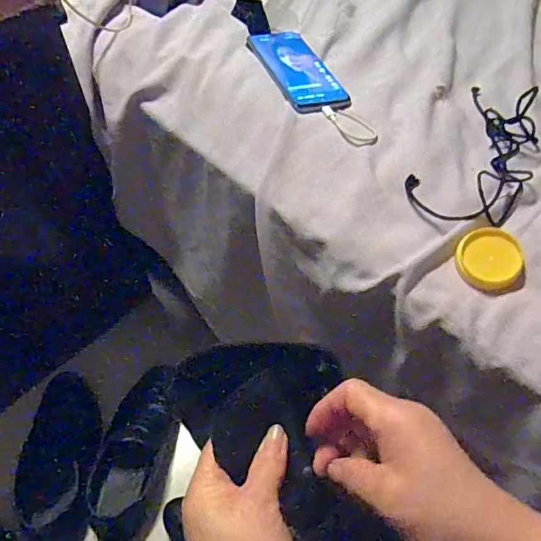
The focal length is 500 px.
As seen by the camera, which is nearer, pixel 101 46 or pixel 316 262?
pixel 316 262

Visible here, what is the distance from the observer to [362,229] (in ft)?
1.601

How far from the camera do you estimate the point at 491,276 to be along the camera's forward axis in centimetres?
44.4

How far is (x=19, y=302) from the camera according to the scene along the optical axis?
795 mm

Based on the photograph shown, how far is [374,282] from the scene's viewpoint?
47.7 centimetres

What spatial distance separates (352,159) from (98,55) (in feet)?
1.207

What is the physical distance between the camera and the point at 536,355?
1.353 feet

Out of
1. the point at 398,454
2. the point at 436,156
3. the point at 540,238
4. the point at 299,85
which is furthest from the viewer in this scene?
the point at 299,85

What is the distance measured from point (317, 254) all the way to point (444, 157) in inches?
6.71

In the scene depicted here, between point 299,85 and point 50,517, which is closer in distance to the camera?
point 299,85

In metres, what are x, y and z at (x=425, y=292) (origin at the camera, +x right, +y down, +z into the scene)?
(0.141, 0.020, 0.452)

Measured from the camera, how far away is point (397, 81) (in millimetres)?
604

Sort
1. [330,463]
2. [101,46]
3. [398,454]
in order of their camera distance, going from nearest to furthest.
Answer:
1. [398,454]
2. [330,463]
3. [101,46]

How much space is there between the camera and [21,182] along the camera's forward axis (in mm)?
757

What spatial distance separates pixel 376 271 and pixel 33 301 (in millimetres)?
588

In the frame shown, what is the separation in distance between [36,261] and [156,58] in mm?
385

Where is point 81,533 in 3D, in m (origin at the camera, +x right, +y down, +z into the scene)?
(-0.279, 0.388, 0.735)

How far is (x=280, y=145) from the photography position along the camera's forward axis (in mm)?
547

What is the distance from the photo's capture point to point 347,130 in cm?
54.0

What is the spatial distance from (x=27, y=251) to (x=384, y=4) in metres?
0.655

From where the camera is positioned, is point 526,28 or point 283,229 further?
point 526,28

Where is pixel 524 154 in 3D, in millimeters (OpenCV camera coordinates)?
(277, -127, 541)

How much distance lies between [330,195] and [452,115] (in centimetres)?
18.2
